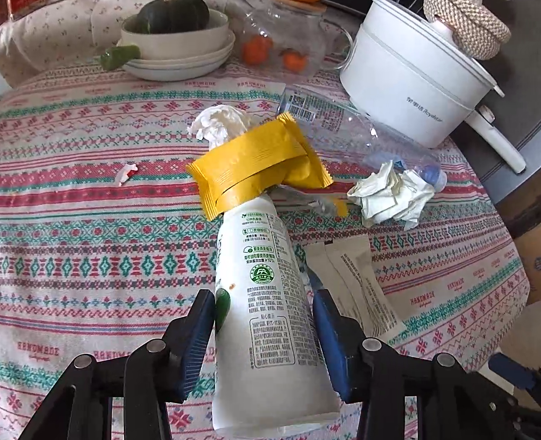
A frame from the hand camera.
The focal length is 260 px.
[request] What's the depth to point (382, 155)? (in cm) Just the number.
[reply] 26.7
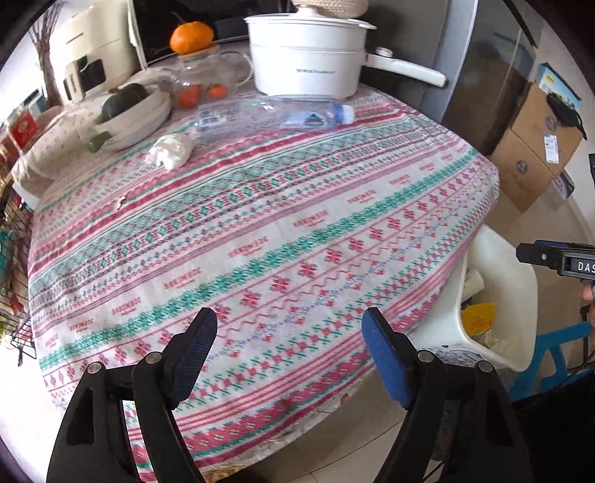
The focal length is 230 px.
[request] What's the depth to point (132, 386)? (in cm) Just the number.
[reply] 5.2
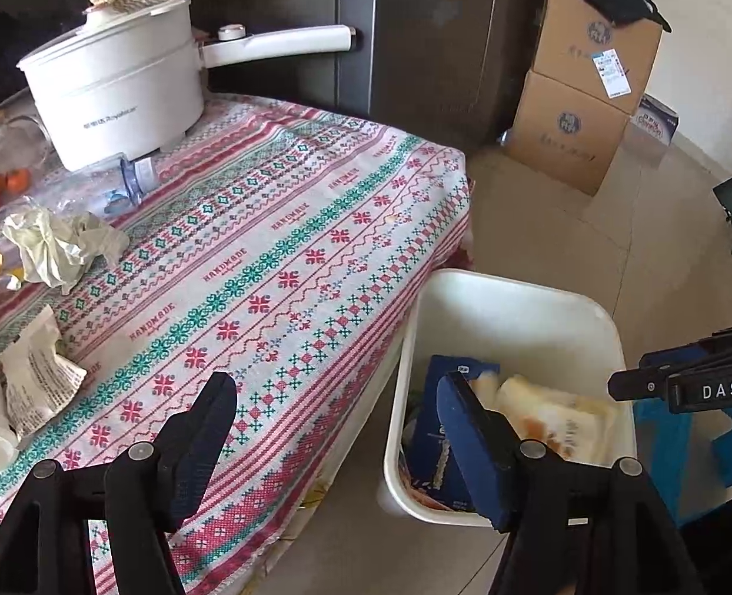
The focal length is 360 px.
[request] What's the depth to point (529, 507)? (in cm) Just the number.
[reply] 5.8
